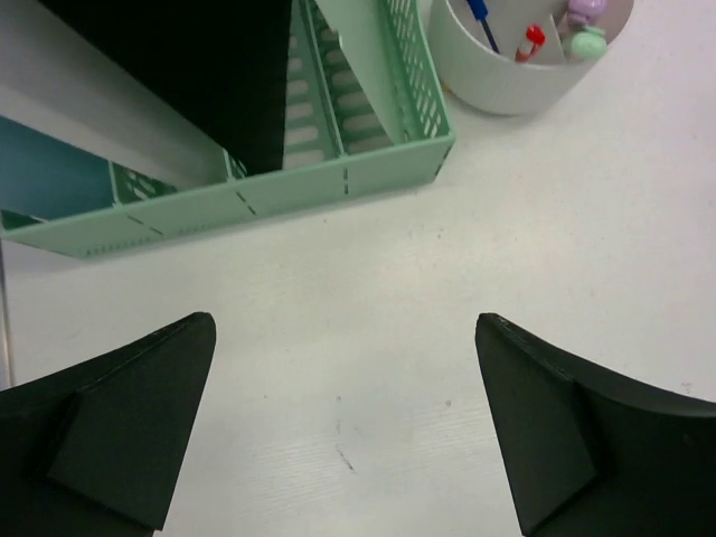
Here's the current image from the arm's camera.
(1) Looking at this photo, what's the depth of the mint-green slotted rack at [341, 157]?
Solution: ~30.7 cm
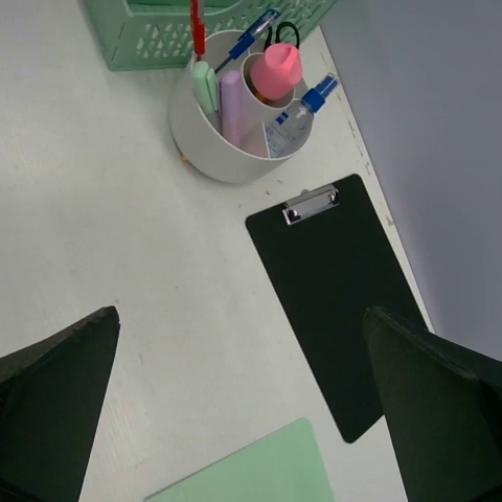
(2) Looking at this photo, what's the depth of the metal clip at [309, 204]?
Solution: ~54.7 cm
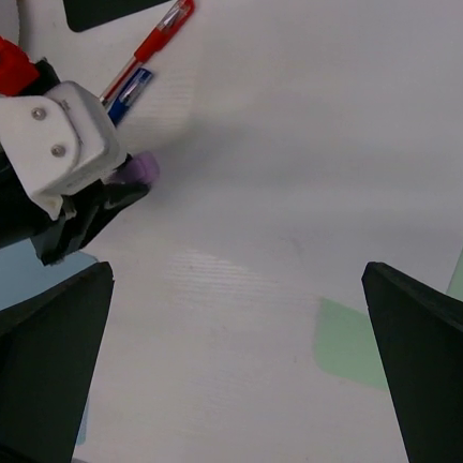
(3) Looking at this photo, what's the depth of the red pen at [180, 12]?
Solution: ~32.2 cm
